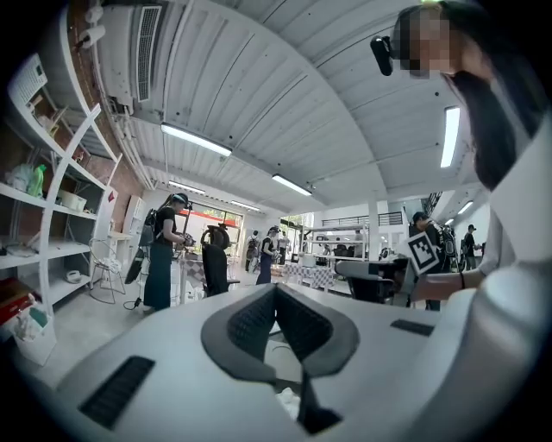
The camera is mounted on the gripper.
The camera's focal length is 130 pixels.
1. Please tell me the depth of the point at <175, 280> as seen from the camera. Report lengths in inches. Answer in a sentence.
The point at <175, 280> is at a depth of 90.9 in.
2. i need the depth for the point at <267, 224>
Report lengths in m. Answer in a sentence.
The estimated depth of the point at <267, 224> from the camera is 5.273 m.
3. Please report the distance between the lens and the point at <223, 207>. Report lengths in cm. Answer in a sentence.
The point at <223, 207> has a depth from the camera of 505.6 cm.
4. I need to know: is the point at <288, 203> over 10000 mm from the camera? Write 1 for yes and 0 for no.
0
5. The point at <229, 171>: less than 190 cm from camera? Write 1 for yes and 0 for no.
0
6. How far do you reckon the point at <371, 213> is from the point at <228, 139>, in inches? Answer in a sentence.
Going straight from the point at <371, 213> to the point at <228, 139> covers 153.0 in.
